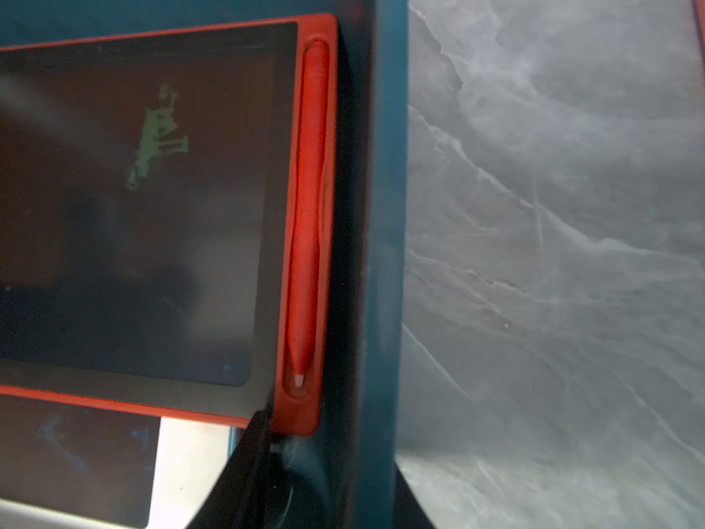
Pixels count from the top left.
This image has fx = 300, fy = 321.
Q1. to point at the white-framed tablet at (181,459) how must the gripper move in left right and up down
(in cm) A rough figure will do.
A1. I'd say 5 centimeters to the left and 2 centimeters down.

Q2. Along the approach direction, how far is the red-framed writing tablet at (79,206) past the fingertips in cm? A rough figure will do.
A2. 5 centimeters along the approach axis.

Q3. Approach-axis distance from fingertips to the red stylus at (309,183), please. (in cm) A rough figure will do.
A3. That'd be 4 centimeters.

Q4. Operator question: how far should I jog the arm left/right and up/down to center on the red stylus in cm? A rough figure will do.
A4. Needs 0 centimeters to the left and 6 centimeters up to point at the red stylus.

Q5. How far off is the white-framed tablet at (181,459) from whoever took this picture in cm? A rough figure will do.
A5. The camera is 10 centimeters from the white-framed tablet at (181,459).

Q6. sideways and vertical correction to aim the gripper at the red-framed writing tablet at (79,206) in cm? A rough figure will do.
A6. 10 centimeters to the left and 5 centimeters up, roughly.

